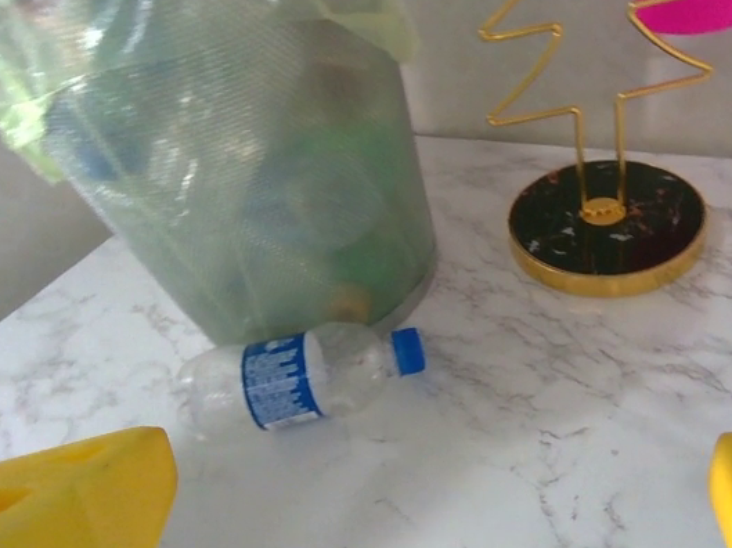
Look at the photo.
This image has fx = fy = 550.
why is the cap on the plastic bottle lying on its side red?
It's not red, the cap is blue.
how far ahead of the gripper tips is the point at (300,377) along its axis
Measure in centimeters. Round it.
20 cm.
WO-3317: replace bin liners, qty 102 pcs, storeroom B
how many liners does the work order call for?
The work order calls for 102 pcs.
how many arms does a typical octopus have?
A typical octopus has eight arms.
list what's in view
A mesh bin with a pale green liner, a clear plastic bottle, a gold wire ornament on a round base, and yellow gripper fingers on a marbled surface.
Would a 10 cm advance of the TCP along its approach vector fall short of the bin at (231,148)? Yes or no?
Yes.
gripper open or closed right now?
The gripper is open.
